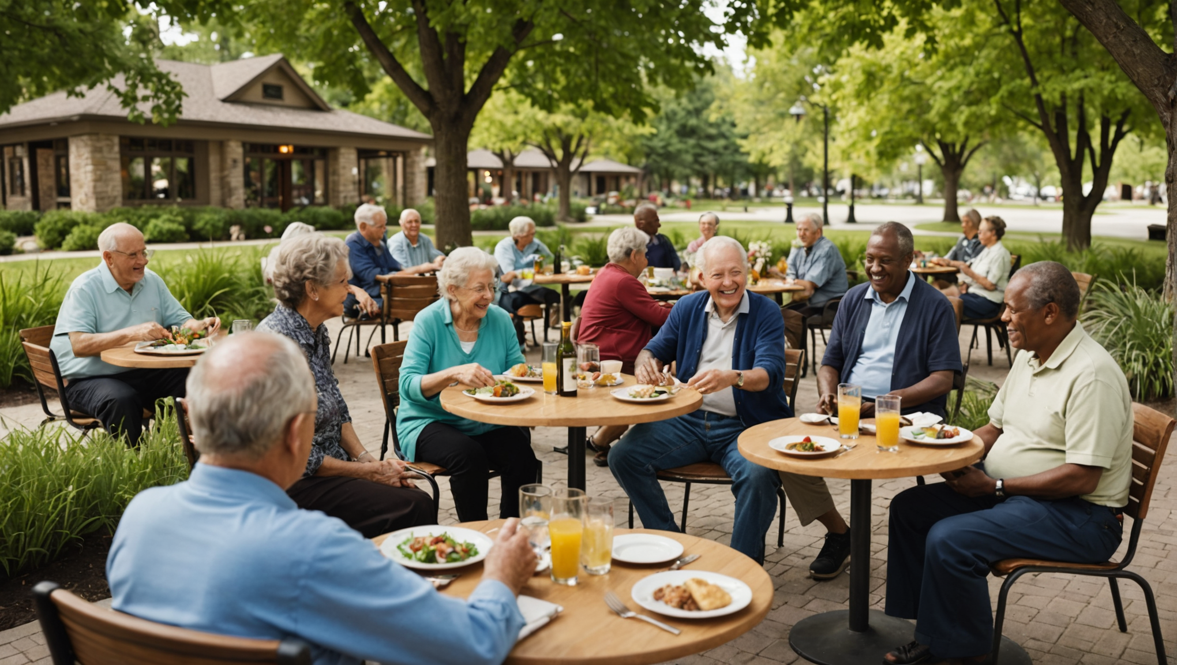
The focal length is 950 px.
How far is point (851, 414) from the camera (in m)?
3.773
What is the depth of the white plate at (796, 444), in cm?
363.3
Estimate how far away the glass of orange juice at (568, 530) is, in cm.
242.2
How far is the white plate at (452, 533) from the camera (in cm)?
261.3
